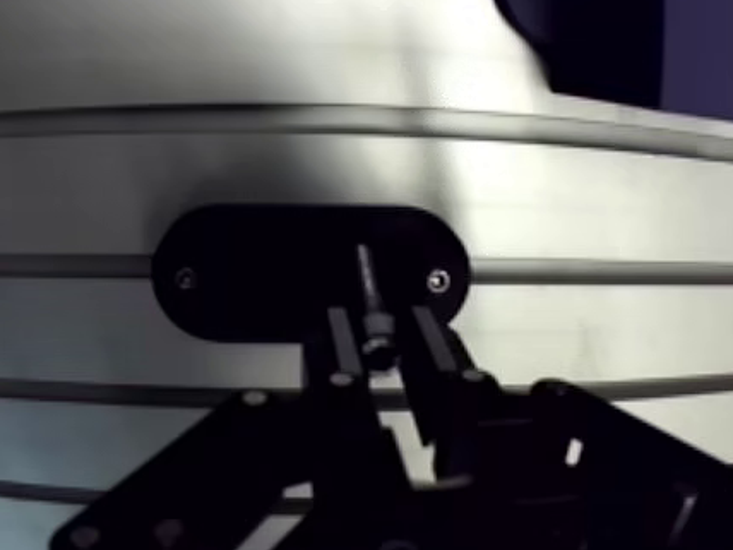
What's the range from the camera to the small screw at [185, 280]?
It's 201 millimeters away.
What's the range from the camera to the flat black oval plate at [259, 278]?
It's 205 millimeters away.
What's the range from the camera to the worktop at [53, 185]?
It's 198 millimeters away.
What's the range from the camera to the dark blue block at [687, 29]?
It's 140 millimeters away.
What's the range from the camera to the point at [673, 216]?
It's 232 millimeters away.
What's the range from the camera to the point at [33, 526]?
It's 240 millimeters away.
